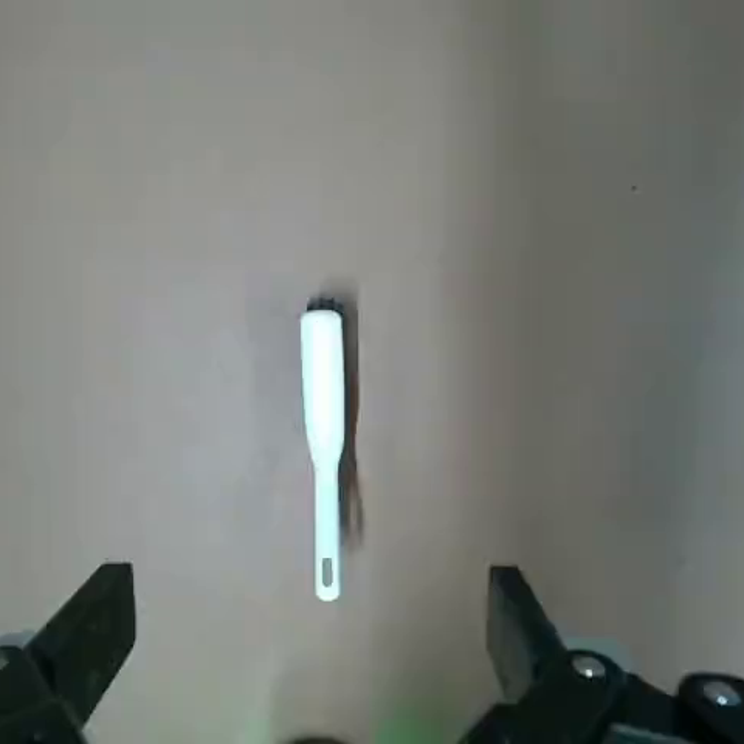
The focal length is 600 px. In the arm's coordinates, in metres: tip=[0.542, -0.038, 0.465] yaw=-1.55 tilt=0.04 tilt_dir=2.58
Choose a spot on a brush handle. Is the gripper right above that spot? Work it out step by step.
Brush handle: at (324, 479)
Going straight down, the gripper lands at: (356, 357)
Error right in the image ~ -0.030 m
Error up in the image ~ -0.112 m
Image right, in the arm's axes = (cos(yaw), sin(yaw)) = (cos(-1.55), sin(-1.55)) = (0.021, -1.000)
Image up, in the arm's axes = (-sin(yaw), cos(yaw)) = (1.000, 0.021)
Move = error right * image right + error up * image up = -0.030 * (0.021, -1.000) + (-0.112) * (1.000, 0.021) = (-0.113, 0.028) m
Goal = tip + move = (0.542, -0.038) + (-0.113, 0.028) = (0.429, -0.010) m
Distance to move = sqrt((-0.113)**2 + 0.028**2) = 0.116 m
Lined up (within 0.02 m)? 0.116 >= 0.02, so no
